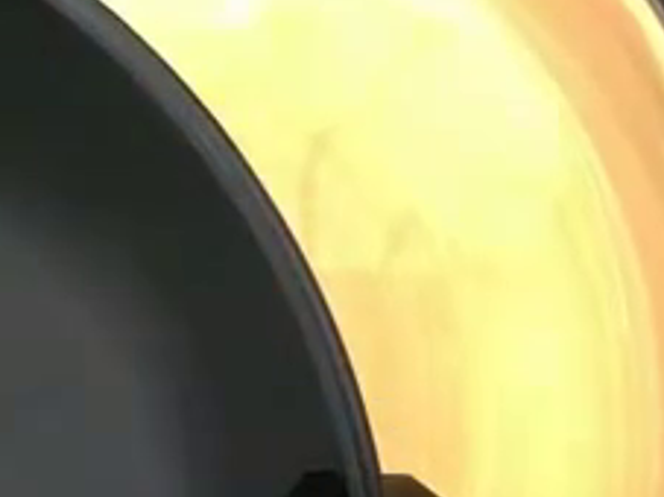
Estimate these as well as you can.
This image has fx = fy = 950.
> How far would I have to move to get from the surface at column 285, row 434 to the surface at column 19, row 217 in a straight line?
0.050 meters
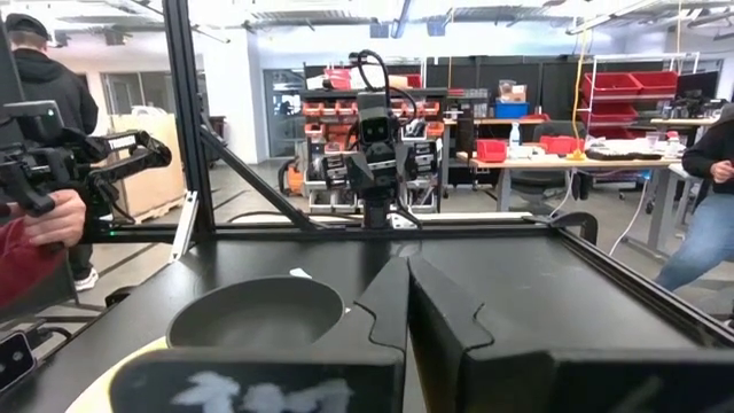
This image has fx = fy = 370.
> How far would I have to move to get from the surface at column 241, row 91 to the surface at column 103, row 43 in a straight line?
1.713 meters
